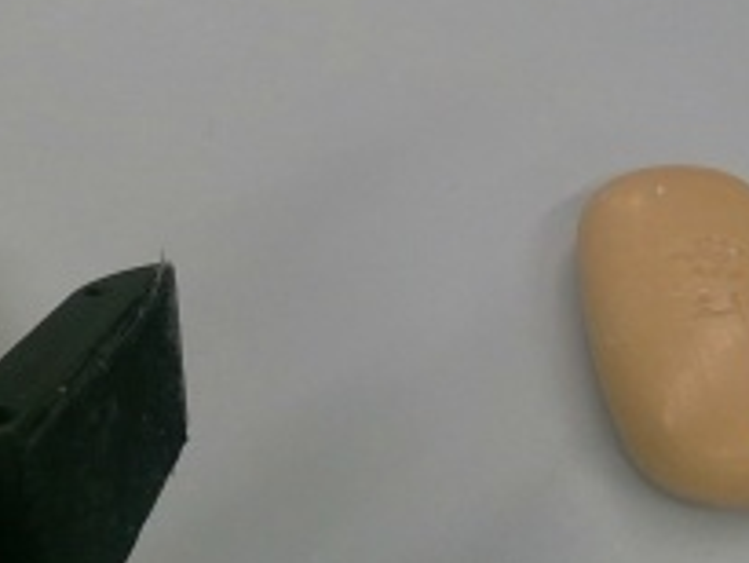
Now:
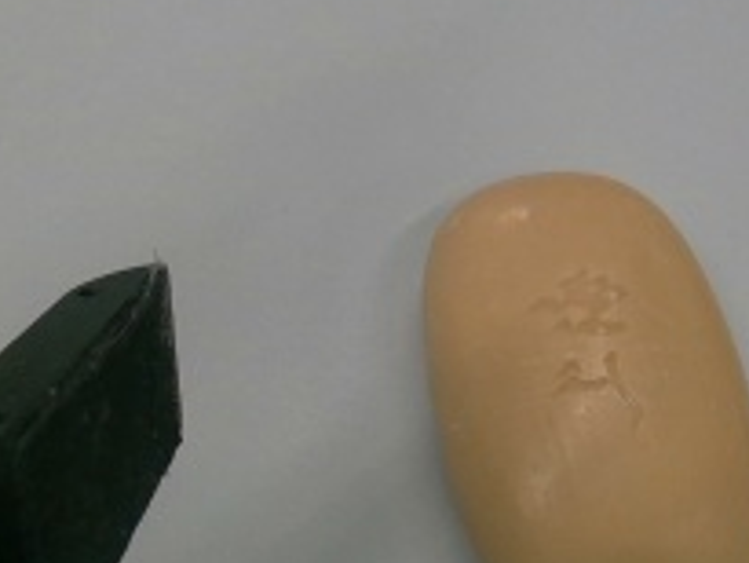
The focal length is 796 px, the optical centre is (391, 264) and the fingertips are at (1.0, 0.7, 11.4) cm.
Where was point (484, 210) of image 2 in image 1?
[627, 187]
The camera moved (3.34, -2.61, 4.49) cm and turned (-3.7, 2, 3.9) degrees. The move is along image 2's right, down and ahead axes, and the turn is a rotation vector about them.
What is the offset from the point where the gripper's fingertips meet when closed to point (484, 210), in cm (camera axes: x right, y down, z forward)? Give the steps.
In image 1: (627, 187)
Lens distortion: small
With the camera's turn undone = (627, 187) rotated by (3.7, -2, -3.9) degrees = (592, 121)
Parallax in x = 592 − 484 = 108 px
Pixels from centre = 592 − 391 = 201 px
Depth = (focal length × move right − pixels from centre × move ahead) / parallax = (796 × 3.34 − 201 × 4.49) / 108 = (2658.64 − 902.49) / 108 = 1756.15 / 108 = 16.3 cm
Right of the camera = (x − centre x) × depth / focal length = (484 − 391) × 16.3 / 796 = 1.9 cm
Down from the camera = (y − centre y) × depth / focal length = (210 − 264) × 16.3 / 796 = -1.1 cm
From the fingertips = (right, down, depth) − fingertips = (1.9, -1.1, 16.3) − (1.0, 0.7, 11.4) = (0.9, -1.8, 4.9) cm
Is that point where the fingertips would close? no
